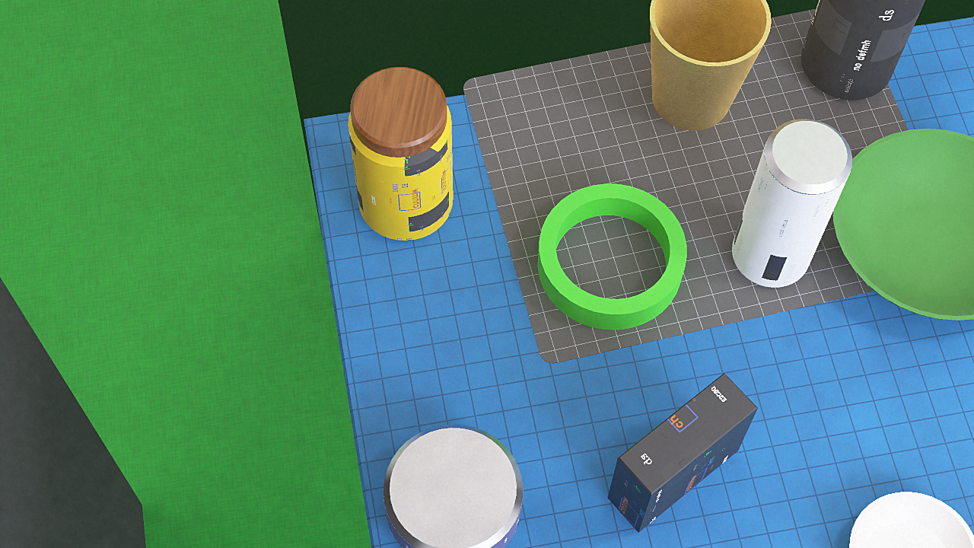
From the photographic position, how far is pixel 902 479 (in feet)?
3.10

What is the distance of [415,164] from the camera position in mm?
928

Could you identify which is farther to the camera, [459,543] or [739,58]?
[739,58]

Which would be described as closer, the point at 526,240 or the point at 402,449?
the point at 402,449

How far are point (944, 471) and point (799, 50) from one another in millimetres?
330

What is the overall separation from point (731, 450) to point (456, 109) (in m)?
0.32

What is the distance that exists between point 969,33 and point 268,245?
1.01m

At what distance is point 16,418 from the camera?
1.18 metres

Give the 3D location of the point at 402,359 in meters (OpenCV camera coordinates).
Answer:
(-0.055, 0.056, 0.980)

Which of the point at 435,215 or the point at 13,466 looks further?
the point at 13,466

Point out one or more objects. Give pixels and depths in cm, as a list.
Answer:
- box (680, 452): 87.3 cm
- cup (707, 39): 105.8 cm

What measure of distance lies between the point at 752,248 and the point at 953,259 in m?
0.15

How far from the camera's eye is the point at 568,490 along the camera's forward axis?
0.94m

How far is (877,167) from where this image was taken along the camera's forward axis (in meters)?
1.02

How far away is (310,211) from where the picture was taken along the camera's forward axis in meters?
1.90

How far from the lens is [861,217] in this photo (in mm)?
1019

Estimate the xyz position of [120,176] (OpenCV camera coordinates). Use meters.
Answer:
(-0.472, -0.126, 1.922)

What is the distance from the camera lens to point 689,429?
0.88m
